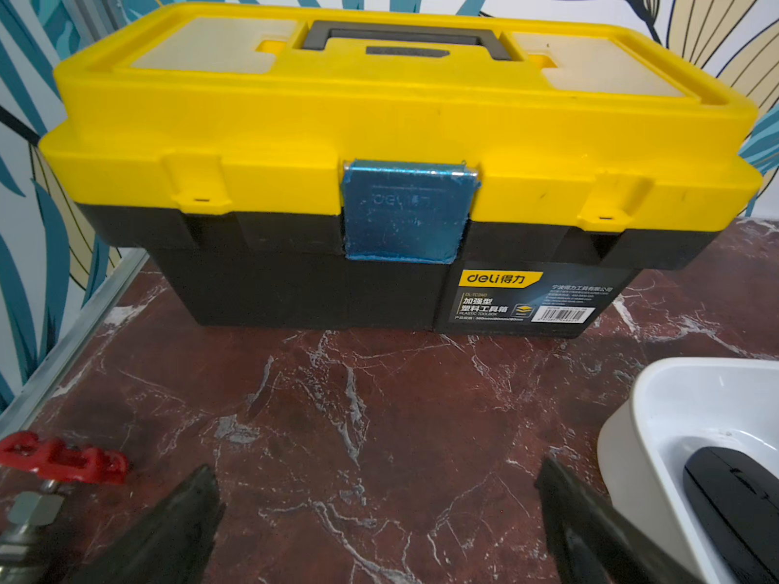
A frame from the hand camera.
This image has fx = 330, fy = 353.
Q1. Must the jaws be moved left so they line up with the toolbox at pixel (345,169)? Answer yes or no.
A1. yes

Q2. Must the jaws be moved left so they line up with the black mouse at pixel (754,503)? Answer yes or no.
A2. no

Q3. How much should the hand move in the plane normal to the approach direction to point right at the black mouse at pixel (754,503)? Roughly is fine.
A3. It's 22 cm right and 11 cm down in the gripper's frame.

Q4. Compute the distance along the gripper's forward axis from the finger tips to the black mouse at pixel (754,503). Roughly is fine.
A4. It's 6 cm.

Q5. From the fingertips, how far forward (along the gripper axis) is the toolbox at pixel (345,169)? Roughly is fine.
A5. Close to 10 cm.

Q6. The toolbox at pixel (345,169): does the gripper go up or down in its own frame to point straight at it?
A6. For pointing at the toolbox at pixel (345,169), the required vertical shift in the tool frame is up.

